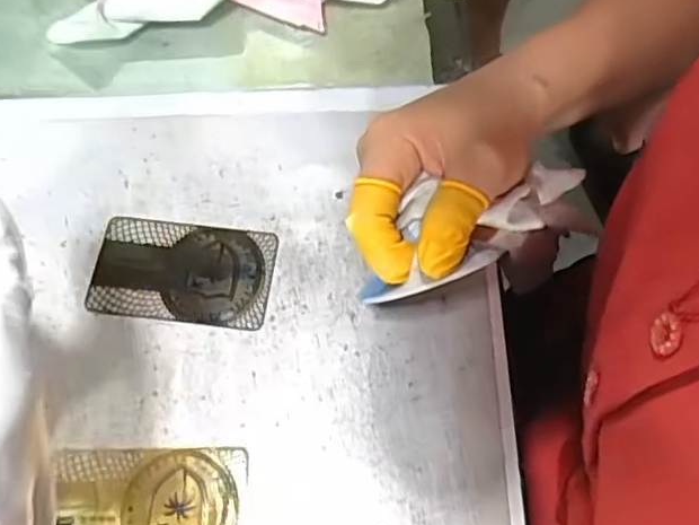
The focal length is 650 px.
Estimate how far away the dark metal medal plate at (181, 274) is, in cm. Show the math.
Opposite edges: (95, 261), (272, 281)
Physical size ~ 8.6 cm
Size in the image = sqrt((272 - 95)**2 + (281 - 261)**2) = 178 px
Distance = focal length * physical size / size in the image = 650 * 8.6 / 178 = 31.4 cm
